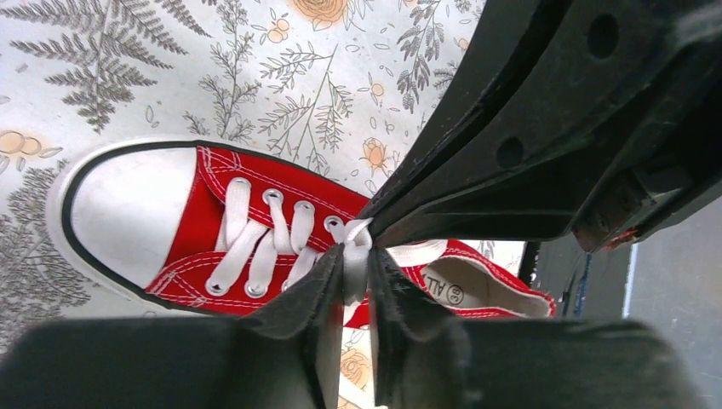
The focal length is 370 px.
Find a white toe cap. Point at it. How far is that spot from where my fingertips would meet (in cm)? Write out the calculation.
Where the fingertips would meet: at (357, 254), depth ≈ 14.9 cm
White toe cap: at (134, 191), depth ≈ 15.0 cm
Ahead = object depth - fingertip depth = 15.0 - 14.9 = 0.1 cm
Right of the fingertips ≈ -9.3 cm
Down from the fingertips ≈ -2.6 cm
Straight-line distance = √(ahead² + right² + down²) = √(0.1² + (-9.3)² + (-2.6)²) = 9.7 cm
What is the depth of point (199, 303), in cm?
16.2
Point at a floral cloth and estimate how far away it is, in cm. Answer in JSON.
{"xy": [309, 80], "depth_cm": 24.1}
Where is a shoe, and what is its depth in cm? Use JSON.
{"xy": [194, 223], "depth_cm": 16.1}
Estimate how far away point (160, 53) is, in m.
0.204
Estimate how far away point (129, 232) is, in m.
0.148
